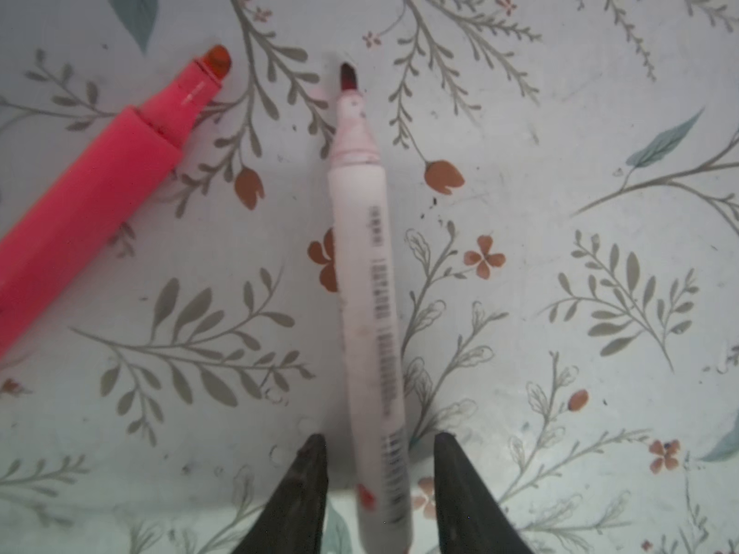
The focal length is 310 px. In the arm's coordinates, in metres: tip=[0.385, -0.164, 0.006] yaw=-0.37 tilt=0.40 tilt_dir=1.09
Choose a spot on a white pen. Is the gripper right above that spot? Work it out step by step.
White pen: at (367, 297)
Spot straight below the gripper: (381, 453)
Offset right in the picture ≈ -0.005 m
Offset up in the picture ≈ 0.045 m
Picture right, in the arm's axes = (cos(yaw), sin(yaw)) = (cos(-0.37), sin(-0.37)) = (0.932, -0.362)
Picture up, in the arm's axes = (-sin(yaw), cos(yaw)) = (0.362, 0.932)
Move = offset right × picture right + offset up × picture up = -0.005 × (0.932, -0.362) + 0.045 × (0.362, 0.932) = (0.012, 0.044) m
Goal = tip + move = (0.385, -0.164) + (0.012, 0.044) = (0.397, -0.120) m
Distance to move = √(0.012² + 0.044²) = 0.046 m
Lined up (within 0.02 m)? 0.046 ≥ 0.02, so no
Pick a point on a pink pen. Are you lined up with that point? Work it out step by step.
Pink pen: at (67, 225)
Spot straight below the gripper: (381, 453)
Offset right in the picture ≈ -0.079 m
Offset up in the picture ≈ 0.063 m
Picture right, in the arm's axes = (cos(yaw), sin(yaw)) = (cos(-0.37), sin(-0.37)) = (0.932, -0.362)
Picture up, in the arm's axes = (-sin(yaw), cos(yaw)) = (0.362, 0.932)
Move = offset right × picture right + offset up × picture up = -0.079 × (0.932, -0.362) + 0.063 × (0.362, 0.932) = (-0.051, 0.087) m
Goal = tip + move = (0.385, -0.164) + (-0.051, 0.087) = (0.334, -0.077) m
Distance to move = √((-0.051)² + 0.087²) = 0.101 m
Lined up (within 0.02 m)? 0.101 ≥ 0.02, so no
